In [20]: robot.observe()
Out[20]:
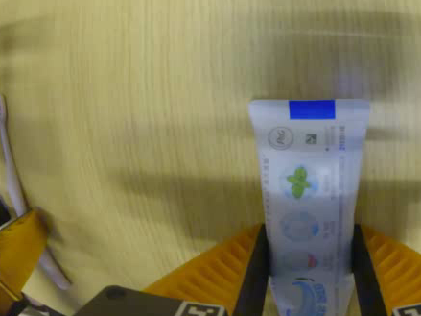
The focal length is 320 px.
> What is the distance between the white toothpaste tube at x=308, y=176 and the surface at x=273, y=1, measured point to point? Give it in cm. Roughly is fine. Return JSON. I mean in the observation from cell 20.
{"result_cm": 9}
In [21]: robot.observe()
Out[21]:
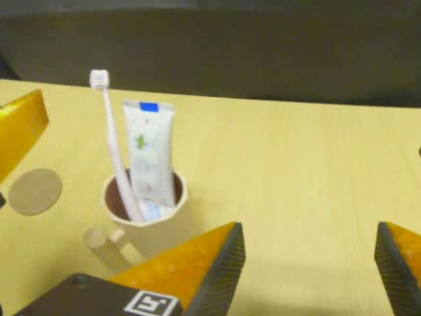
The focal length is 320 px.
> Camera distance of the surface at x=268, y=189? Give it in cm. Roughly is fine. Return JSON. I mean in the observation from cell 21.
{"result_cm": 39}
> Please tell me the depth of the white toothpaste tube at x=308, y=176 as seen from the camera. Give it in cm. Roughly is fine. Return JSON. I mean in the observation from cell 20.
{"result_cm": 12}
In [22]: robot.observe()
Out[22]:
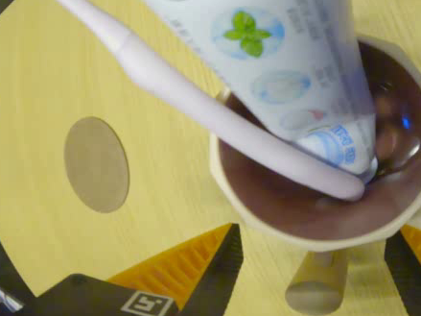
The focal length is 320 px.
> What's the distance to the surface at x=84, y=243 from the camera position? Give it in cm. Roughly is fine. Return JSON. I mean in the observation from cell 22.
{"result_cm": 30}
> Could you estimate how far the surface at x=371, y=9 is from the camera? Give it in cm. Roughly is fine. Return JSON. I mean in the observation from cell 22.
{"result_cm": 16}
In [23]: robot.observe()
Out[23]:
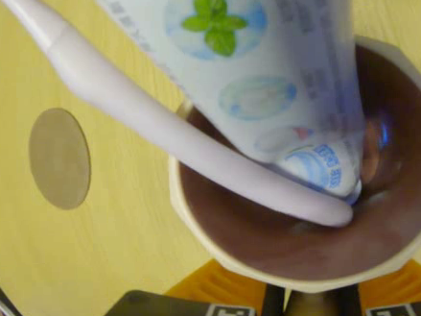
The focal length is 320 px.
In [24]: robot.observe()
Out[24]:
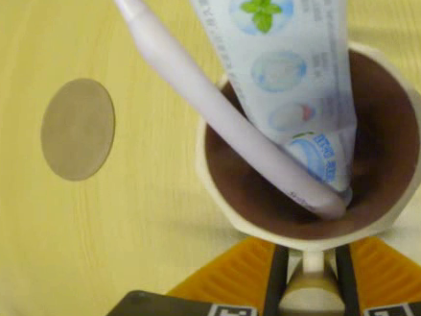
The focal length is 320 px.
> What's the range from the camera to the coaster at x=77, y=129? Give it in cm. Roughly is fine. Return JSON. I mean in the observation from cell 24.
{"result_cm": 26}
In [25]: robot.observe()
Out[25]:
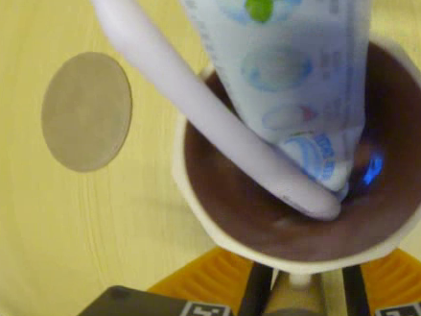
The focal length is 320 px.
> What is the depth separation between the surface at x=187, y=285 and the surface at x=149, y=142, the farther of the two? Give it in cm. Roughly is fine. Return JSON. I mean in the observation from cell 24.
{"result_cm": 12}
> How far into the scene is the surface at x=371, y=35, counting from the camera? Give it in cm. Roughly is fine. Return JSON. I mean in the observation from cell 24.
{"result_cm": 18}
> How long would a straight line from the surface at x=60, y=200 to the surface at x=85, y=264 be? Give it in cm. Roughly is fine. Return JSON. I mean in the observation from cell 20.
{"result_cm": 5}
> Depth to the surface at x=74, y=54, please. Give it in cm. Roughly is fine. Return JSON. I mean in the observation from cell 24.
{"result_cm": 28}
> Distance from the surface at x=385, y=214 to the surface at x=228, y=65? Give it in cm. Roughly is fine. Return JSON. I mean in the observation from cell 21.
{"result_cm": 38}
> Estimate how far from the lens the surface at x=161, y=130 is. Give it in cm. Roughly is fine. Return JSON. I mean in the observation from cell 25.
{"result_cm": 20}
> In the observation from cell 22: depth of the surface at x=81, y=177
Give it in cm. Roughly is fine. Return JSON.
{"result_cm": 29}
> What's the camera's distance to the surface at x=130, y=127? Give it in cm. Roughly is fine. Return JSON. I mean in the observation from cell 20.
{"result_cm": 16}
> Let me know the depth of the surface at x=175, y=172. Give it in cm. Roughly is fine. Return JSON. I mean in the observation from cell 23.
{"result_cm": 9}
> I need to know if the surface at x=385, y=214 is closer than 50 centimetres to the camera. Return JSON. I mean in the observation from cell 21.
{"result": true}
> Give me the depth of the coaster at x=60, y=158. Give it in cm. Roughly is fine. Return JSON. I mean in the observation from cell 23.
{"result_cm": 25}
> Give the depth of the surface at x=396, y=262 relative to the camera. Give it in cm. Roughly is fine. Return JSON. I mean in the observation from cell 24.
{"result_cm": 10}
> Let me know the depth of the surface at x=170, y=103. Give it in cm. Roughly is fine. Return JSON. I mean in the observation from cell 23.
{"result_cm": 21}
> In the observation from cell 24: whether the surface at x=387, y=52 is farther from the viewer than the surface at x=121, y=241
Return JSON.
{"result": false}
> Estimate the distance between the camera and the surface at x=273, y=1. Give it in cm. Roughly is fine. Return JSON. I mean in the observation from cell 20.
{"result_cm": 12}
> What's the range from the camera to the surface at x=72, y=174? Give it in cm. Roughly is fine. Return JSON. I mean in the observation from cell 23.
{"result_cm": 25}
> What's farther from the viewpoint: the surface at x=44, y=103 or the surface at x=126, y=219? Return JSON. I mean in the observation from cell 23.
{"result": "surface at x=44, y=103"}
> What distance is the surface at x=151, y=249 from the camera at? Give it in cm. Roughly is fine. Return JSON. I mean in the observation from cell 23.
{"result_cm": 22}
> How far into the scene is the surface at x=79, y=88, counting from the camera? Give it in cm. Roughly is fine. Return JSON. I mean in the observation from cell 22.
{"result_cm": 29}
